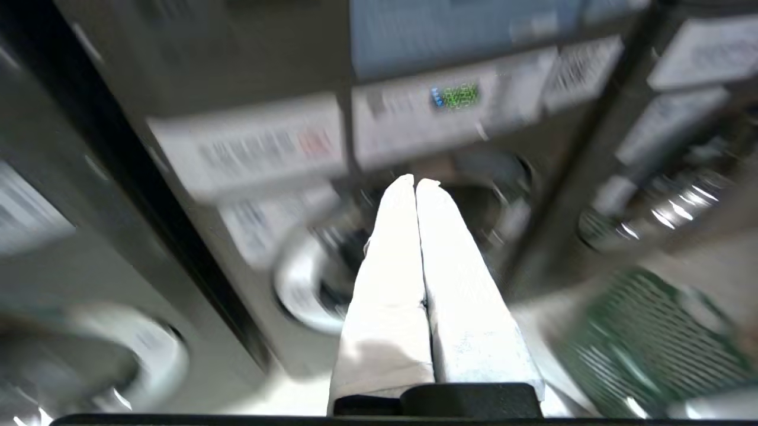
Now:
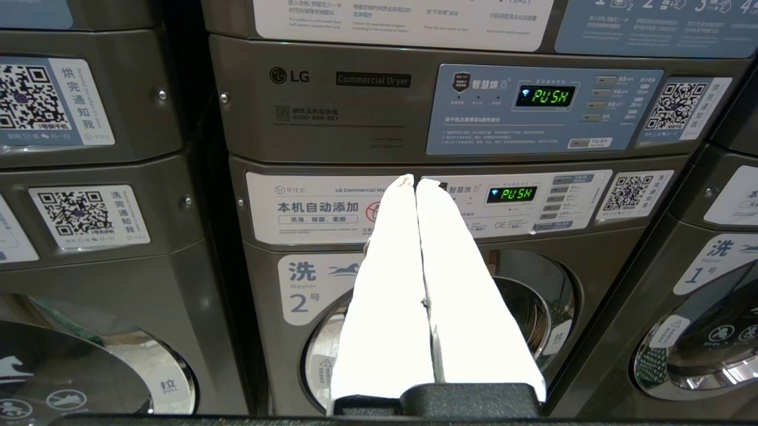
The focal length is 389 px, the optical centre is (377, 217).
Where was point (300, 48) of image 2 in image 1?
out of view
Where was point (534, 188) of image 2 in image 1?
[477, 83]
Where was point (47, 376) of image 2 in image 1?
[16, 359]
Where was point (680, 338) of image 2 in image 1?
[622, 195]
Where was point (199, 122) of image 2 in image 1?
[71, 72]
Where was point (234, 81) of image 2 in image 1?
[92, 19]
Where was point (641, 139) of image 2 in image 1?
[586, 9]
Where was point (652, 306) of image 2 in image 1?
[597, 173]
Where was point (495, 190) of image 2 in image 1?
[436, 94]
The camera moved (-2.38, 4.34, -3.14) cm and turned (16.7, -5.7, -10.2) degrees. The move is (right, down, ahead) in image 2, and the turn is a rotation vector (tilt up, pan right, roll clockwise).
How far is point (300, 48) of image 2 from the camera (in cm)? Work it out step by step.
Same point in image 1: out of view, so can't triangulate
Depth by eye: about 36.7 cm
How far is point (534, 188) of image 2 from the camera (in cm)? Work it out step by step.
Same point in image 1: (477, 83)
Lens distortion: small
With the camera's turn undone = (477, 83) rotated by (-16.7, 5.7, 10.2) degrees = (526, 221)
Disparity in y = 221 - 188 = 33 px
Pixels from centre = 221 - 217 = 4 px
Depth = (focal length * move down - pixels from centre * move ahead) / disparity = (389 * 4.34 - 4 * (-3.14)) / 33 = (1688.26 - (-12.56)) / 33 = 1700.82 / 33 = 51.5 cm
